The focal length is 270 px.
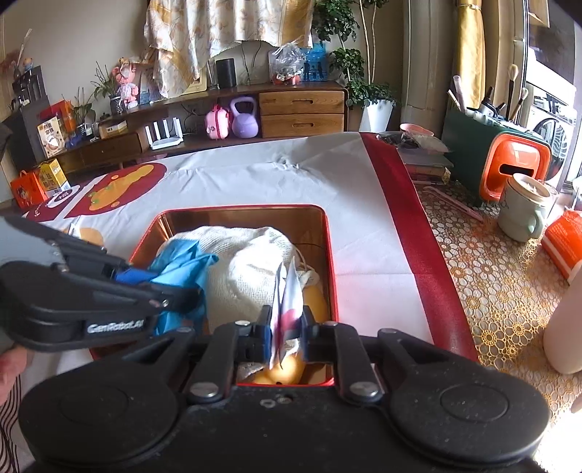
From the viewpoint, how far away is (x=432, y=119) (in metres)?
1.35

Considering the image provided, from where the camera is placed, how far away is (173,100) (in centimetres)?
151.1

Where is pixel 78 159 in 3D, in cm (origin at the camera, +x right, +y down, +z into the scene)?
(-166.9, -71.5, 161.7)

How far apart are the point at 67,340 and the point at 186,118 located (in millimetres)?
2065

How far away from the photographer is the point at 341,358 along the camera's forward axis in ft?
0.23

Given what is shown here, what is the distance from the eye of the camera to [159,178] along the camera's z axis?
1.654ft

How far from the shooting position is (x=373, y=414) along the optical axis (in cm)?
4.8

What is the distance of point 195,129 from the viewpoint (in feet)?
5.96

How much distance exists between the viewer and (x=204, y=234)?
0.24m

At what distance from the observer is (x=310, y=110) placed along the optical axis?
1.47m

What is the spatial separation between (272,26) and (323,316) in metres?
1.80

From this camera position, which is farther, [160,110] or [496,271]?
[160,110]

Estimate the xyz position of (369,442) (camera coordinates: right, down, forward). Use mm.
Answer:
(16, 37, 40)

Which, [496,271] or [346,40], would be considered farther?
[346,40]

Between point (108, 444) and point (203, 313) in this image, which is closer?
point (108, 444)

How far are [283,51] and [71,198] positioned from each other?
146.5cm

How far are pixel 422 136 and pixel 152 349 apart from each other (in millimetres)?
505

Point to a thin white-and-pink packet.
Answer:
[287, 302]
